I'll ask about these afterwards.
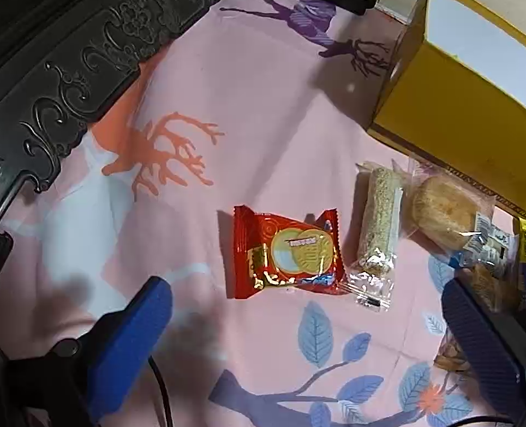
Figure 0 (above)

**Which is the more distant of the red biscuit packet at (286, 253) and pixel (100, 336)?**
the red biscuit packet at (286, 253)

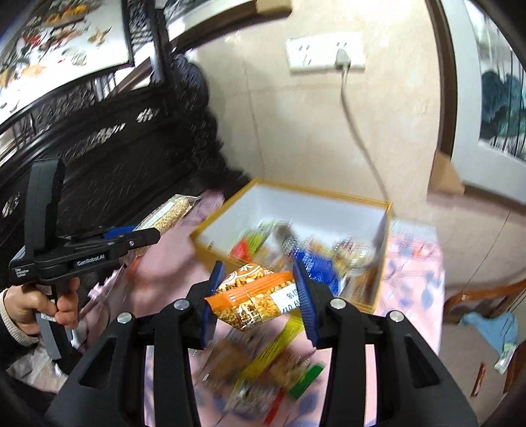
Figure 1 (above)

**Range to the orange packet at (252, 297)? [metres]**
0.096 metres

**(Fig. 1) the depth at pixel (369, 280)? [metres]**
0.305 metres

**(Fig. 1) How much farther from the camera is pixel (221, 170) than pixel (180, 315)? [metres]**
0.508 metres

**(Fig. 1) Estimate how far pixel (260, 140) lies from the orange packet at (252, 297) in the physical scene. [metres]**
0.519 metres

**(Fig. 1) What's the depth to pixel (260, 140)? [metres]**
0.548 metres

